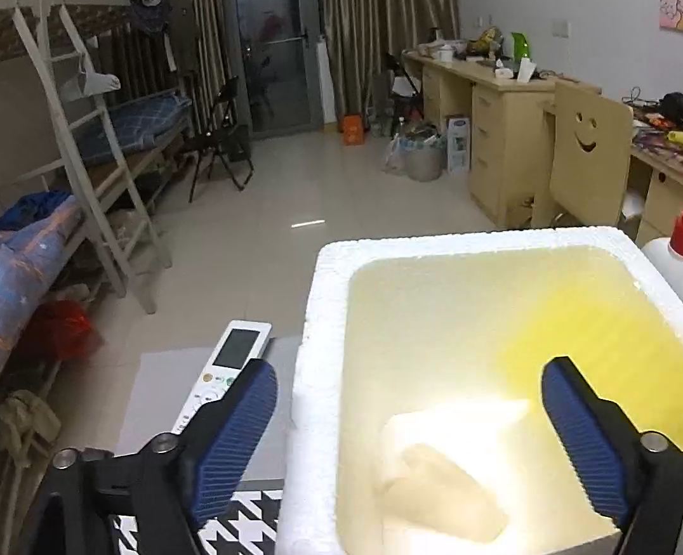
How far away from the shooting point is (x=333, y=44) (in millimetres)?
3006

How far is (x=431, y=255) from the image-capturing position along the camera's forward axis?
19.1cm

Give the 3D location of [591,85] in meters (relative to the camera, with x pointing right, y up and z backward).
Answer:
(1.188, 0.940, -1.447)

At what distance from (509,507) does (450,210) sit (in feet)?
6.634

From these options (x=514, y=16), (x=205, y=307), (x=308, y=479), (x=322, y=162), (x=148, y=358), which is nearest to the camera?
(x=308, y=479)

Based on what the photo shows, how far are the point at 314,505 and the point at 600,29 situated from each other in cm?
209.1

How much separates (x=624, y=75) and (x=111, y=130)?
2.388 m

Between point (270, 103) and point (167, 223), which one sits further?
point (270, 103)

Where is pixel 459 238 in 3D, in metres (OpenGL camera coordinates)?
(0.062, 0.020, -0.199)

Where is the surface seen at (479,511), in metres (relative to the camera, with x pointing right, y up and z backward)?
(0.074, -0.138, -0.187)

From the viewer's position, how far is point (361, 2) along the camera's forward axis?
279.4 centimetres

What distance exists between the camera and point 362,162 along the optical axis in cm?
279.4

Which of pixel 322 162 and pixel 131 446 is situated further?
pixel 322 162

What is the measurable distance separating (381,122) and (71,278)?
8.634ft

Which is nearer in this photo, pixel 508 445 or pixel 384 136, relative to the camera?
pixel 508 445

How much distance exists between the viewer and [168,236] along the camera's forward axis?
7.449 feet

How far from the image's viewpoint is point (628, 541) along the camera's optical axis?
0.040m

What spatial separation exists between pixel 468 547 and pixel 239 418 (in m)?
0.170

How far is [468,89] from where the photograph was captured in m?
2.168

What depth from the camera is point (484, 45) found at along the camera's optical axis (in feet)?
7.272

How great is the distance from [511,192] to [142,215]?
183.0 cm

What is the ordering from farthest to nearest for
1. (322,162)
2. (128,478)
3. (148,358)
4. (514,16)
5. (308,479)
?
1. (322,162)
2. (514,16)
3. (148,358)
4. (308,479)
5. (128,478)

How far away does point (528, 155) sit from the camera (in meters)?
1.578
